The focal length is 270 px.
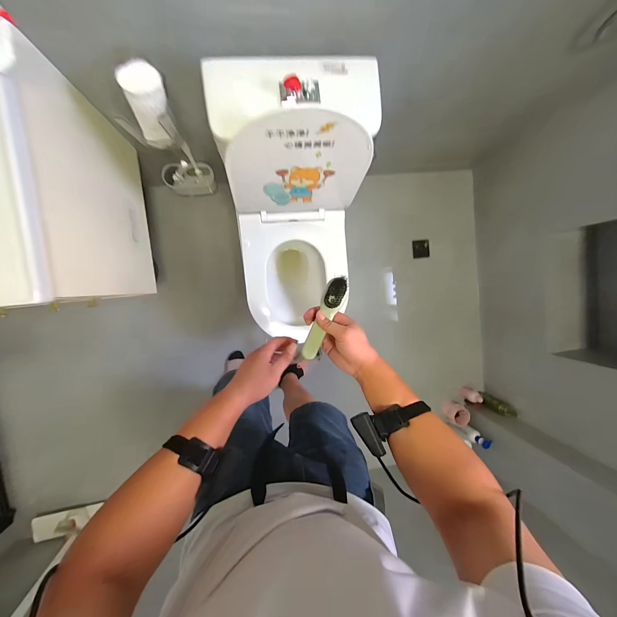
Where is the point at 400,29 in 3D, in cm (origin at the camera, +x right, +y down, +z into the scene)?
(24.8, -75.2, 73.8)

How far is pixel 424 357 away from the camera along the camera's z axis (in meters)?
1.707

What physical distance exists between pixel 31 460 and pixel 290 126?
5.930ft

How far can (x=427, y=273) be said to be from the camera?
1633 mm

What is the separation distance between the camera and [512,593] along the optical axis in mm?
227

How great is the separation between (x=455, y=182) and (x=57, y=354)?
7.150ft

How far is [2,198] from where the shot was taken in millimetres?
453

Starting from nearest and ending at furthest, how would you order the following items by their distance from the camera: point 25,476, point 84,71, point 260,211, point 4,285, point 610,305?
point 4,285 < point 84,71 < point 260,211 < point 610,305 < point 25,476

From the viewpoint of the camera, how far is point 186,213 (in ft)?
4.659

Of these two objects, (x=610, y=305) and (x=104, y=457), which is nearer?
(x=610, y=305)

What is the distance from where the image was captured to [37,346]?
49.34 inches

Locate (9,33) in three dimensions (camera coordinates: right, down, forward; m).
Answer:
(-0.466, -0.429, 0.428)

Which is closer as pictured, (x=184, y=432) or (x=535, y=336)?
(x=184, y=432)

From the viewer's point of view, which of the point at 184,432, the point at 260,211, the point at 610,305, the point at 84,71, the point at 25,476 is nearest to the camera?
the point at 184,432

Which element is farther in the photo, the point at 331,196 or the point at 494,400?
the point at 494,400

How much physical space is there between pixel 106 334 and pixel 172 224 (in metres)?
0.629

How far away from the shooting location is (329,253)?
1.012m

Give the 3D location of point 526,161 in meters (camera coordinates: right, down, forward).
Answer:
(1.061, -0.713, 1.333)

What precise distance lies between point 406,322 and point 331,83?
1386 mm

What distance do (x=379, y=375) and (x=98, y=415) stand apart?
5.043 feet

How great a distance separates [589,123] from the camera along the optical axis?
1093 millimetres

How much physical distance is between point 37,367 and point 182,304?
67.6cm

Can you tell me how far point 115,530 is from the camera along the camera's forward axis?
1.017ft
